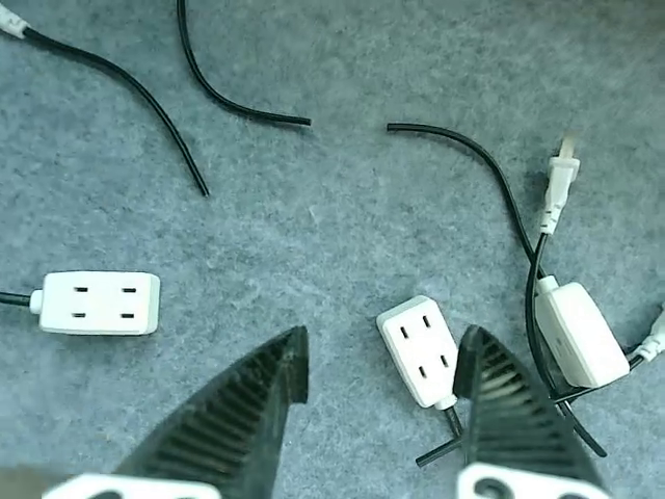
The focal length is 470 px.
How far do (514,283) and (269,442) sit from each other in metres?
0.200

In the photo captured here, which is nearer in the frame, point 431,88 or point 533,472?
point 533,472

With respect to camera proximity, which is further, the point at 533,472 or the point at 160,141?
the point at 160,141

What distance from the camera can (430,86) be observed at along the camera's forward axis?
0.268 m

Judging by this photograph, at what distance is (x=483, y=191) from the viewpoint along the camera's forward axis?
0.265 metres

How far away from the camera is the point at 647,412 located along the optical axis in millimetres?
262

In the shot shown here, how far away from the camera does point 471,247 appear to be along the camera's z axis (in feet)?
0.859

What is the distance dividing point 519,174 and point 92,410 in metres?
0.263

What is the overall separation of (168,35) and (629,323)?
30.3 cm

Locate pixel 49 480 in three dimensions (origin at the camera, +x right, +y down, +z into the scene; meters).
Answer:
(-0.153, 0.119, 0.241)

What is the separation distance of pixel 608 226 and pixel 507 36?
0.404 ft

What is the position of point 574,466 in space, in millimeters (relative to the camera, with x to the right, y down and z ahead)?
(40, 38, 82)

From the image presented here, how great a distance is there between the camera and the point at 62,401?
0.244 m

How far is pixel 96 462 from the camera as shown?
0.243 metres

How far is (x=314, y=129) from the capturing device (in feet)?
0.858

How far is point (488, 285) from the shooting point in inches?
10.27

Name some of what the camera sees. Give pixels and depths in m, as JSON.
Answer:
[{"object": "white outlet socket", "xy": [420, 350], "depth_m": 0.236}, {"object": "loose plug", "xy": [562, 176], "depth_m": 0.247}]
